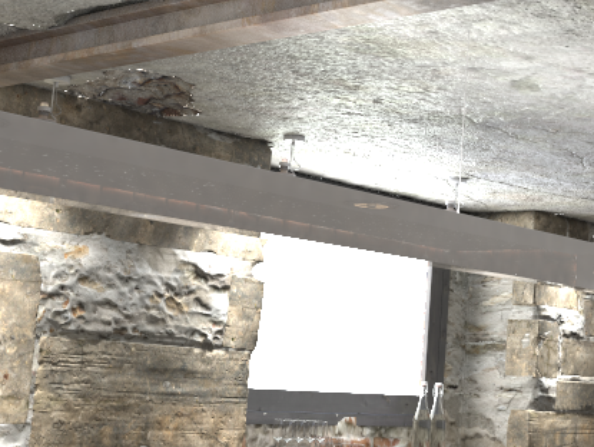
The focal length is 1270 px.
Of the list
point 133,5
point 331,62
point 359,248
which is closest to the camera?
point 359,248

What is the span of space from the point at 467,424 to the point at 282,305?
3.98ft

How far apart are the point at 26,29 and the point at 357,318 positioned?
2429mm

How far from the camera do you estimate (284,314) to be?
494 centimetres

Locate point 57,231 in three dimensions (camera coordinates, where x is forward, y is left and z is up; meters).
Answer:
(3.79, 0.69, -0.02)

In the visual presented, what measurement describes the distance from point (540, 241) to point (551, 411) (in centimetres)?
283

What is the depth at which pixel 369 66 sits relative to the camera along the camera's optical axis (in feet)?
10.4

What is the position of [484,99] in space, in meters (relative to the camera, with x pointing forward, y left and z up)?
(3.41, -0.51, 0.34)

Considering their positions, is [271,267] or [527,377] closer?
[271,267]

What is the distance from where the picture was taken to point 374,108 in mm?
3646

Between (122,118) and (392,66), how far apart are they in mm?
1117

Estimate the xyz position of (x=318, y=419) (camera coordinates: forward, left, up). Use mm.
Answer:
(5011, -87, -766)

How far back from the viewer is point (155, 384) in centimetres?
401

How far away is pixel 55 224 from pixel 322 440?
1404 mm

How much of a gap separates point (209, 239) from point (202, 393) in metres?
0.49

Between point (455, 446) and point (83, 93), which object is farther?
point (455, 446)

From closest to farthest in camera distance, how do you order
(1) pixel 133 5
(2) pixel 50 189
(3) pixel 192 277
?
(2) pixel 50 189
(1) pixel 133 5
(3) pixel 192 277

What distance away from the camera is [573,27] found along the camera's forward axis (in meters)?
2.65

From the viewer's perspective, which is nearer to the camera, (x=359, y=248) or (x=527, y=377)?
(x=359, y=248)

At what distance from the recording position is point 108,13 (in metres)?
2.91

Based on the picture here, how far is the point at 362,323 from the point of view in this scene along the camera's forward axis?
5.25 meters

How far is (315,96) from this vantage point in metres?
3.56

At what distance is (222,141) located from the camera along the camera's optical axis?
4.22 meters
